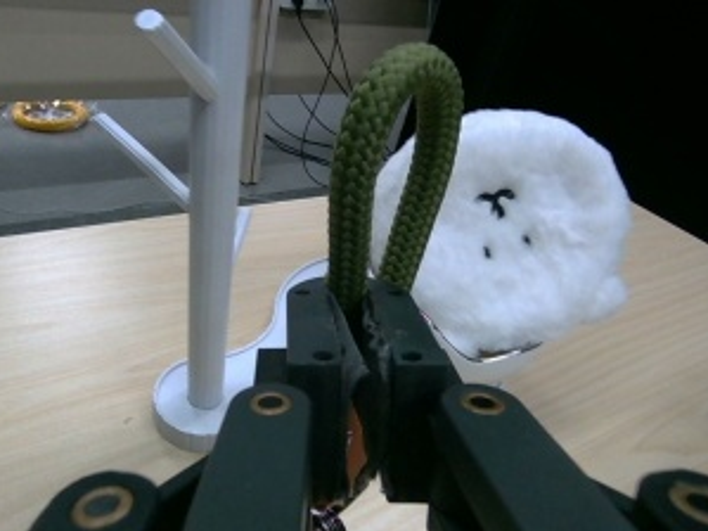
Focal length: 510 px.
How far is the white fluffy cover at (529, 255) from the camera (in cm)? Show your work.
Physical span: about 12.8 cm
Endpoints: (502, 350), (569, 123)
Apparent span = sqrt((569 - 502)^2 + (350 - 123)^2) = 237 px
Depth = focal length * physical span / apparent span = 510 * 12.8 / 237 = 27.5 cm
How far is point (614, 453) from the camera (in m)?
0.323
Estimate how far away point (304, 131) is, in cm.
208.6
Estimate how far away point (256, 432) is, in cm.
6.5
